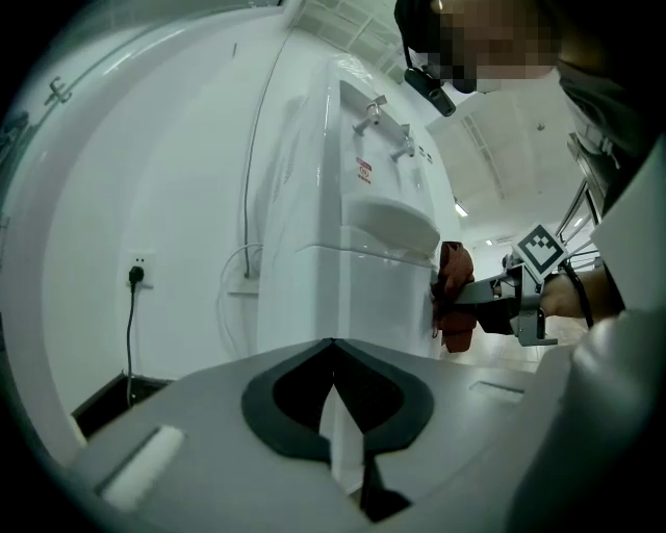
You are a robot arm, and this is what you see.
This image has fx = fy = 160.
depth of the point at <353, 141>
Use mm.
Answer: approx. 218 mm
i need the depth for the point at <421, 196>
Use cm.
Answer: approx. 31.0 cm
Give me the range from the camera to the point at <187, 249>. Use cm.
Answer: approx. 28.8 cm
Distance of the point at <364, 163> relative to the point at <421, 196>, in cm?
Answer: approx. 17.3 cm
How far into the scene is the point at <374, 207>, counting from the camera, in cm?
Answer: approx. 15.0 cm
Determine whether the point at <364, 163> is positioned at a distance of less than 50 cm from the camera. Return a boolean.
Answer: true
